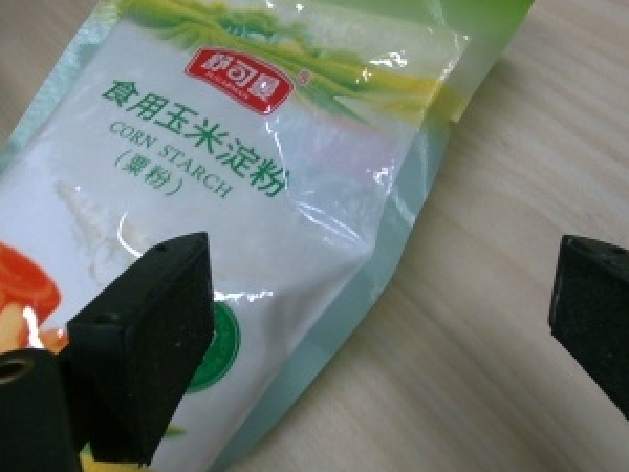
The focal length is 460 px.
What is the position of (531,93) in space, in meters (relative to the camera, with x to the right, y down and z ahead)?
(0.072, -0.048, 0.147)

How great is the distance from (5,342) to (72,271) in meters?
0.024

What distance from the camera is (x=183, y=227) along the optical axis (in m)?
0.133

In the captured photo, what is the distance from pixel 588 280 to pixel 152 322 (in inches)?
3.00

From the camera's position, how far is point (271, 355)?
12.5cm

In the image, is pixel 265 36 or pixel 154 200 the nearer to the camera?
pixel 154 200

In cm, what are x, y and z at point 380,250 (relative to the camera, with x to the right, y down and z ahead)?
(2.0, 0.4, 13.4)

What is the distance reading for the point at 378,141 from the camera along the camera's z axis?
0.141m

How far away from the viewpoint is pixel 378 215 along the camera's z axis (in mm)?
135

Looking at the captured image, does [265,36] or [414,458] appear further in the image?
[265,36]

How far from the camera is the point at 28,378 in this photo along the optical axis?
59mm

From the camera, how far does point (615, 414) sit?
118mm

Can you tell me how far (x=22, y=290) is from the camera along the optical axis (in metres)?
0.128

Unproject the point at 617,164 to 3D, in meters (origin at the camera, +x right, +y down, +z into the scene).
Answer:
(0.093, -0.022, 0.133)

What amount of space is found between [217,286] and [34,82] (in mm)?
172

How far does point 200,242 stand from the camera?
0.090m

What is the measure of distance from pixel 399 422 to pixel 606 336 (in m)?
0.074

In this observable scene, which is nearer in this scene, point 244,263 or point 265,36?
point 244,263

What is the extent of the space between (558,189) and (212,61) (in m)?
0.121

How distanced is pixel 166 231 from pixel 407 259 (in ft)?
0.243

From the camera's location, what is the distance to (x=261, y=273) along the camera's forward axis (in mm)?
126
